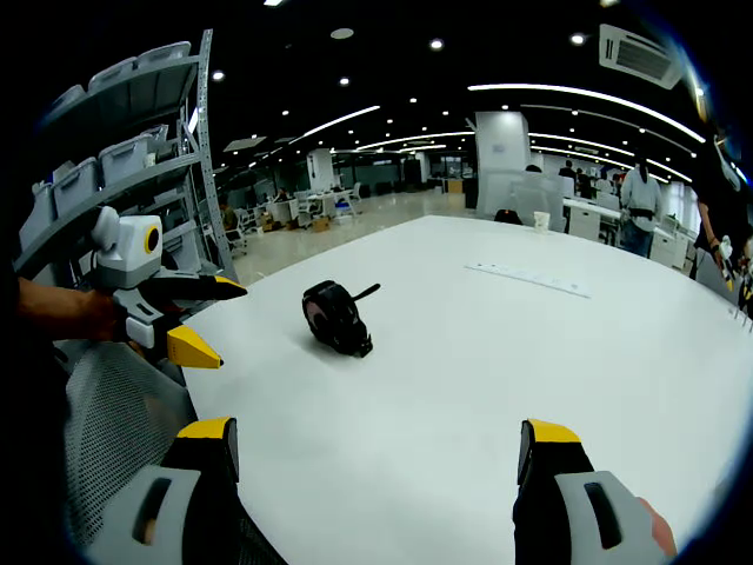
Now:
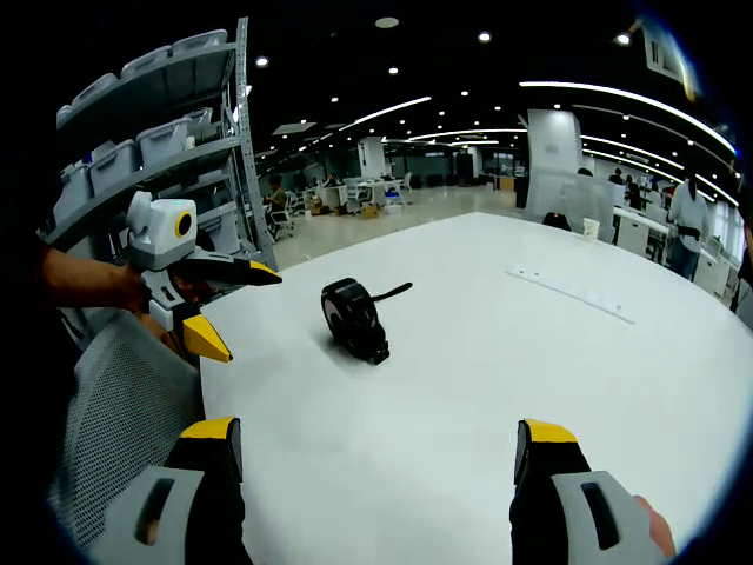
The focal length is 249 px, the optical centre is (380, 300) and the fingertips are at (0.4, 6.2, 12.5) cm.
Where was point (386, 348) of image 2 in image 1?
[369, 341]
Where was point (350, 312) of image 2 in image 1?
[334, 310]
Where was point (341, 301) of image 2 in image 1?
[325, 301]
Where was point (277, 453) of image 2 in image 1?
[271, 460]
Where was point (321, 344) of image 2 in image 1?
[305, 346]
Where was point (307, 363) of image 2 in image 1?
[293, 364]
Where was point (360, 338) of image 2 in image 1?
[344, 335]
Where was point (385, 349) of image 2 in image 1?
[368, 342]
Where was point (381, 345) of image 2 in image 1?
[364, 339]
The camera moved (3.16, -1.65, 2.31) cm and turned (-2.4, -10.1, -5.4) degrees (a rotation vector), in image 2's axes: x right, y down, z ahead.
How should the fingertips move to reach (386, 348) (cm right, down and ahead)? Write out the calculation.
Same point in image 1: (369, 341)
Lens distortion: small
Without the rotation = (369, 341) rotated by (2.4, 10.1, 5.4) degrees = (410, 331)
Parallax in x = 410 − 386 = 24 px
Pixels from centre = 410 − 380 = 30 px
Depth = (focal length × move right − pixels from centre × move ahead) ÷ parallax = (249 × 3.16 − 30 × 2.31) ÷ 24 = (786.84 − 69.3) ÷ 24 = 717.54 ÷ 24 = 29.9 cm
Right of the camera = (x − centre x) × depth ÷ focal length = (386 − 380) × 29.9 ÷ 249 = 0.7 cm
Down from the camera = (y − centre y) × depth ÷ focal length = (348 − 300) × 29.9 ÷ 249 = 5.8 cm
Offset = (right, down, depth) − fingertips = (0.7, 5.8, 29.9) − (0.4, 6.2, 12.5) = (0.3, -0.4, 17.4) cm
Between the fingers? no
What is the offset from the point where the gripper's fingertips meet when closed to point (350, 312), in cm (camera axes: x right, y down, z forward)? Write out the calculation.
Same point in image 1: (334, 310)
Lens distortion: small
Without the rotation = (334, 310) rotated by (2.4, 10.1, 5.4) degrees = (378, 297)
Parallax in x = 378 − 350 = 28 px
Pixels from centre = 378 − 380 = -2 px
Depth = (focal length × move right − pixels from centre × move ahead) ÷ parallax = (249 × 3.16 − (-2) × 2.31) ÷ 28 = (786.84 − (-4.62)) ÷ 28 = 791.46 ÷ 28 = 28.3 cm
Right of the camera = (x − centre x) × depth ÷ focal length = (350 − 380) × 28.3 ÷ 249 = -3.4 cm
Down from the camera = (y − centre y) × depth ÷ focal length = (312 − 300) × 28.3 ÷ 249 = 1.4 cm
Offset = (right, down, depth) − fingertips = (-3.4, 1.4, 28.3) − (0.4, 6.2, 12.5) = (-3.8, -4.8, 15.8) cm
Between the fingers? no
